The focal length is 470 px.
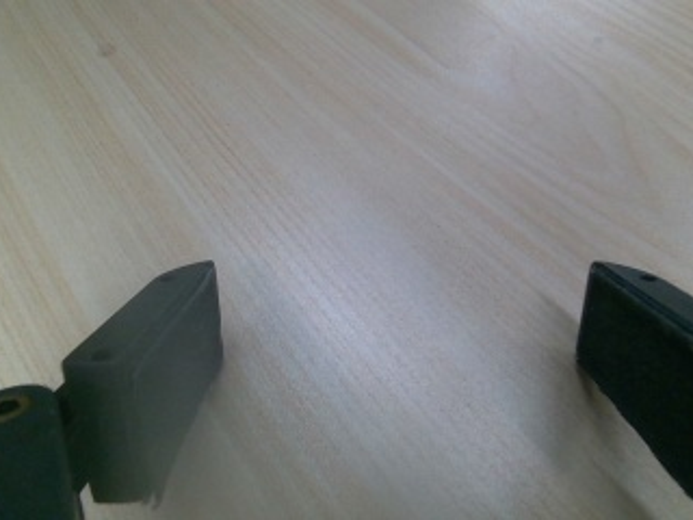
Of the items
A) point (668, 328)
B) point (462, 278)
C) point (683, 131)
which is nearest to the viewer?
point (668, 328)

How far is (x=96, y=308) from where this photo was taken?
11.1 centimetres

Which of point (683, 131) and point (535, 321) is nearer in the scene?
point (535, 321)

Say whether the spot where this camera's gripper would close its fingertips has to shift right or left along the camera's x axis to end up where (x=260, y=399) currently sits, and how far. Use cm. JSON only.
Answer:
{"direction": "left", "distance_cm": 3.0}

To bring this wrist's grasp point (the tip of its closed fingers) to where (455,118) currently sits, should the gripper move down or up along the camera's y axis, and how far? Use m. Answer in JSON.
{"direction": "up", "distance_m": 0.048}

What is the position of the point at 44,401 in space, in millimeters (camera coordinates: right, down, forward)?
(-38, 18, 60)

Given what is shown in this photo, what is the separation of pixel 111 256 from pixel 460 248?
3.40 inches

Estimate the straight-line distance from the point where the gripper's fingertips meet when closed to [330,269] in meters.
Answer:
0.02

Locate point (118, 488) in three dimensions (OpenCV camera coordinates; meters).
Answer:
(-0.031, 0.031, 0.064)

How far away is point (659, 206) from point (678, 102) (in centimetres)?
4.2

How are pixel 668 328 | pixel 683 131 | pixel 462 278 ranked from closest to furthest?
pixel 668 328 < pixel 462 278 < pixel 683 131

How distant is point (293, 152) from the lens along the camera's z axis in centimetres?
13.2

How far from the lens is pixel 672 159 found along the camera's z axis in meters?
0.13

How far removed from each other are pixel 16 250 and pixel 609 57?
0.594ft

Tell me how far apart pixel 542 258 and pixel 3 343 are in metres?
0.13

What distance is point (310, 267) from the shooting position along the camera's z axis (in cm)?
11.5

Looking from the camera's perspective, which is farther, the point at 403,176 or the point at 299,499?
the point at 403,176

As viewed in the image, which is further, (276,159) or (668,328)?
(276,159)

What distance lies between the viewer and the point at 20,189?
12.9cm

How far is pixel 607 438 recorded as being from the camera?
9.3 centimetres

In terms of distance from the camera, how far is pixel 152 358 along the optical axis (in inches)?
2.57

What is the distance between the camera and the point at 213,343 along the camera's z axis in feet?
0.31

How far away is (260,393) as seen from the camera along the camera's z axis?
0.10 meters

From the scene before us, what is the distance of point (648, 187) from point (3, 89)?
192mm

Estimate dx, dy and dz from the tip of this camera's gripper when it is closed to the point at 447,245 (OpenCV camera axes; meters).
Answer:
(0.013, -0.010, 0.004)

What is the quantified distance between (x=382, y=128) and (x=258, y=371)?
76 millimetres

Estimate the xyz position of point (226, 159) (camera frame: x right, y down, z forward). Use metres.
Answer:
(-0.033, -0.028, 0.132)
